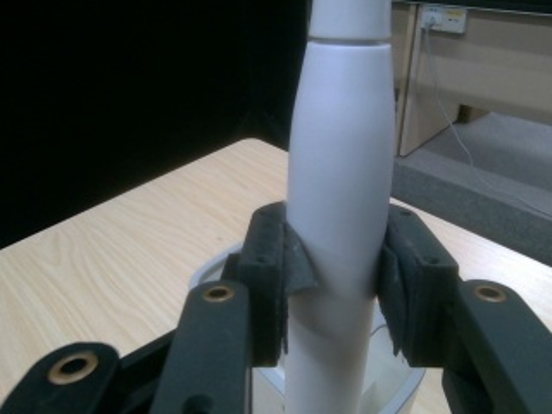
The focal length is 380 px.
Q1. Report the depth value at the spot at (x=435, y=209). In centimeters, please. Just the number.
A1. 167.0

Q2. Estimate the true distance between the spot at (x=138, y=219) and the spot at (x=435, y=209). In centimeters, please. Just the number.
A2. 148.6

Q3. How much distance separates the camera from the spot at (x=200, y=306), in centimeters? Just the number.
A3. 6.7

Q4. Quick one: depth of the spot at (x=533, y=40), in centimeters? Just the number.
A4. 122.7

